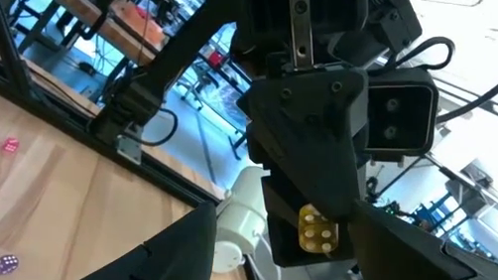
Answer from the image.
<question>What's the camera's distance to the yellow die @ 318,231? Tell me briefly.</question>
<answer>Looks like 11.6 cm.</answer>
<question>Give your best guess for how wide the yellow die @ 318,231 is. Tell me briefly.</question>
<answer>Roughly 1.4 cm.</answer>
